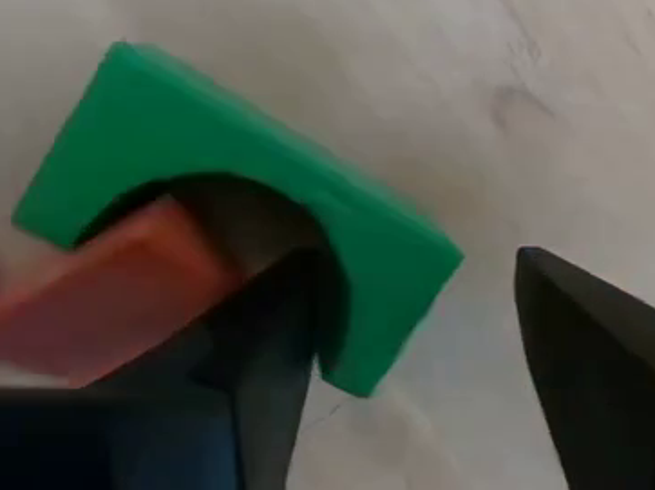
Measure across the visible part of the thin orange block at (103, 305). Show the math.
Physical size ≈ 3.8 cm
Edge pixels: (7, 365), (209, 240)
Size in the image = √((209 − 7)² + (365 − 240)²) = 238 px
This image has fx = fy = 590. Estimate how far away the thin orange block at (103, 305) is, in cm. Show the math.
Depth = focal length × physical size ÷ size in the image = 590 × 3.8 ÷ 238 = 9.4 cm
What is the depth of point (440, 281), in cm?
9.2
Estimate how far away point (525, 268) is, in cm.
9.8
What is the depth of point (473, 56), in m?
0.12
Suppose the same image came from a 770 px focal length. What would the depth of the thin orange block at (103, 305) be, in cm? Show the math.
Depth = focal length × physical size ÷ size in the image = 770 × 3.8 ÷ 238 = 12.3 cm
